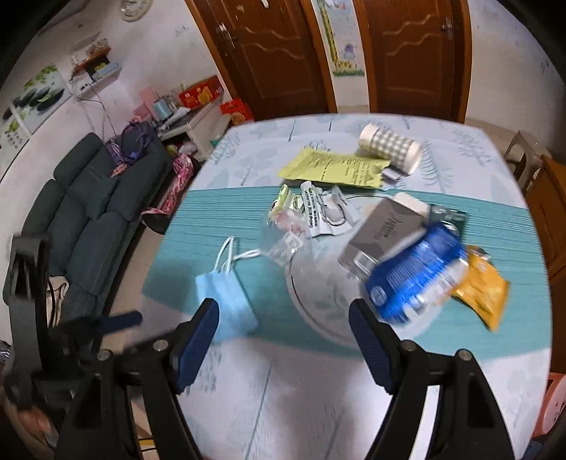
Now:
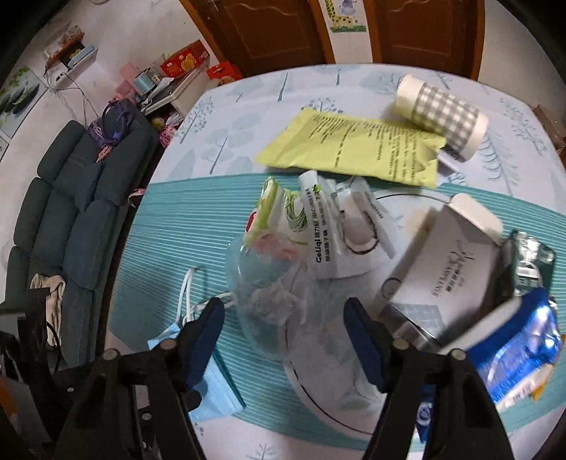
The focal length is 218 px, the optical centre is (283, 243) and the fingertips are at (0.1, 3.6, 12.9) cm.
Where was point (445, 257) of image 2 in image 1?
[382, 221]
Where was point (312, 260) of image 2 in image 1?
[307, 227]
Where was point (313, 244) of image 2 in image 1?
[308, 219]
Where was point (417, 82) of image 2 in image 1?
[373, 129]
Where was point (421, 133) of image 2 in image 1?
[375, 160]
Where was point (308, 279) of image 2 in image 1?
[305, 239]
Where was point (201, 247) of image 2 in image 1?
[235, 228]
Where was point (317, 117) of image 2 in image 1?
[314, 153]
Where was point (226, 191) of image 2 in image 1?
[254, 196]
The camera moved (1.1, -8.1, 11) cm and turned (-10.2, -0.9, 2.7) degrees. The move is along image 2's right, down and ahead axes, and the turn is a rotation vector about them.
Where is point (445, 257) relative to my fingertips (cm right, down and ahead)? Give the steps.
In image 1: (382, 221)
Lens distortion: too large to triangulate
Depth ≈ 11.1 cm
Right of the camera ≈ 10.4 cm
Down from the camera ≈ 0.9 cm
Offset = (right, down, depth) - fingertips = (10.4, 0.9, 11.1) - (0.1, 3.6, 12.9) = (10.3, -2.7, -1.8) cm
Between the fingers? no
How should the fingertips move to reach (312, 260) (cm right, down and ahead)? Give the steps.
In image 1: (307, 227)
Lens distortion: small
Corrected for the turn = (307, 227) rotated by (10.2, 0.9, -2.7) degrees = (310, 186)
Parallax in y = 186 - 260 = -74 px
Pixels from centre = 186 - 243 = -57 px
Depth = (focal length · move down - pixels from centre · move ahead) / parallax = (218 · (-8.1) - (-57) · 11) / (-74) = (-1765.8 - (-627)) / (-74) = -1138.8 / (-74) = 15.4 cm
Right of the camera = (x - centre x) · depth / focal length = (312 - 283) · 15.4 / 218 = 2.0 cm
Down from the camera = (y - centre y) · depth / focal length = (260 - 243) · 15.4 / 218 = 1.2 cm
Offset = (right, down, depth) - fingertips = (2.0, 1.2, 15.4) - (0.1, 3.6, 12.9) = (1.9, -2.4, 2.5) cm
Between the fingers? no
